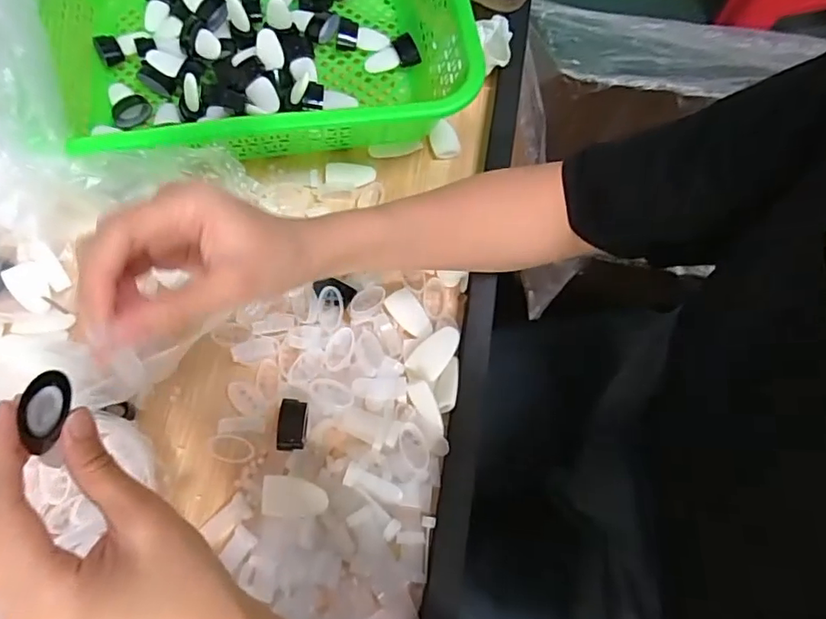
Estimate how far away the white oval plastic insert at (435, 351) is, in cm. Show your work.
Edges: (453, 327), (414, 380)
Real span: about 4.8 cm
Span in the image = sqrt((453 - 414)^2 + (380 - 327)^2) = 66 px
Focal length: about 550 px
Depth = focal length * real span / span in the image = 550 * 4.8 / 66 = 40.0 cm
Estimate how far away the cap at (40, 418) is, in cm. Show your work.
Edges: (61, 372), (26, 453)
Real span: about 3.9 cm
Span in the image = sqrt((61 - 26)^2 + (453 - 372)^2) = 88 px
Depth = focal length * real span / span in the image = 550 * 3.9 / 88 = 24.4 cm
